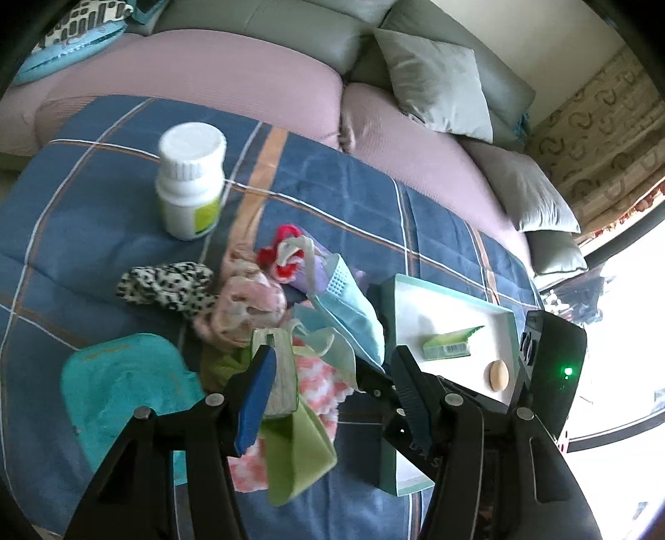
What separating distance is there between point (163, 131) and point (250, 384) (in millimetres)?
326

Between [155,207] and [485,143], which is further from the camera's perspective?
[485,143]

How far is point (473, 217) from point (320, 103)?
1.403ft

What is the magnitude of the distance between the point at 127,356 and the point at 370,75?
967 millimetres

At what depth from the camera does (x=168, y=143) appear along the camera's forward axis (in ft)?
0.42

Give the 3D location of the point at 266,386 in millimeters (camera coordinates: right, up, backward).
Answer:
(-27, -42, -99)

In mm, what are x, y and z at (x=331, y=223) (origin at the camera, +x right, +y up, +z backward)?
(1, 71, -286)

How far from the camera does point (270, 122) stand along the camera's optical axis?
343 mm

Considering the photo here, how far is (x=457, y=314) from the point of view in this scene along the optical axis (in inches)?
12.97

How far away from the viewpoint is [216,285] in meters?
0.20

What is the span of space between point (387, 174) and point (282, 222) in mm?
273

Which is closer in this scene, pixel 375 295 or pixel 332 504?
pixel 332 504

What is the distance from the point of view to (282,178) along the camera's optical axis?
278mm

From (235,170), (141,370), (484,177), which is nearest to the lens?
(141,370)

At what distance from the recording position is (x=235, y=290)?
16.5cm

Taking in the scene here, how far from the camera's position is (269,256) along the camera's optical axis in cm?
19.8

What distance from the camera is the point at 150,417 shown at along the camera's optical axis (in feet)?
0.21

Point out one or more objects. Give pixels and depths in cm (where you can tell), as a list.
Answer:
- green tissue pack [278,373]
- white bottle [189,179]: 14.6 cm
- leopard scrunchie [166,282]: 14.1 cm
- green cloth [299,452]: 12.5 cm
- teal pouch [120,390]
- pink scrunchie [245,307]: 17.7 cm
